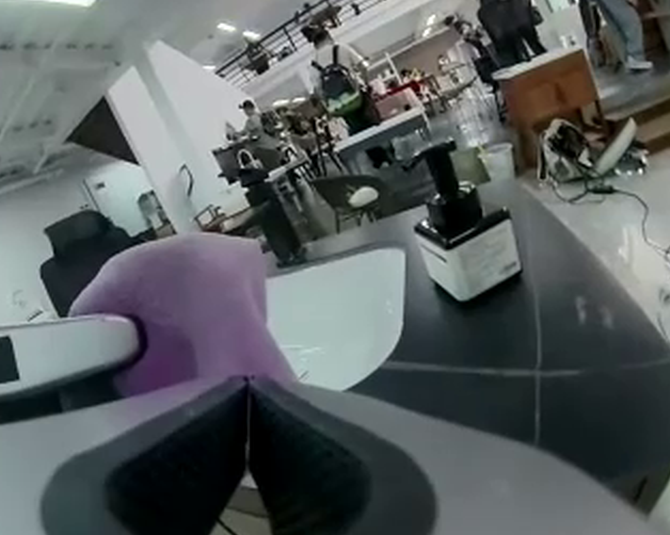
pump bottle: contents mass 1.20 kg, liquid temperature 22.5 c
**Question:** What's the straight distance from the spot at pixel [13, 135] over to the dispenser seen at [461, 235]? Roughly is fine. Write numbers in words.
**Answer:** five hundred four centimetres

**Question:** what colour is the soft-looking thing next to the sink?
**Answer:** purple

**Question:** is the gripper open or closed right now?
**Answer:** the gripper looks closed, with its two fingertips touching.

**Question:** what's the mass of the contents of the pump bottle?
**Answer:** the contents of the pump bottle have a mass of 1.20 kg.

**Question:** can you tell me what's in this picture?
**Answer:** a gripper's view of a dark countertop with a white sink, a pump bottle and a purple cloth-like item, with people, tables and chairs in a big room behind.

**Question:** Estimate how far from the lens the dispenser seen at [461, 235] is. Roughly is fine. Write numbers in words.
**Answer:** twenty-eight centimetres

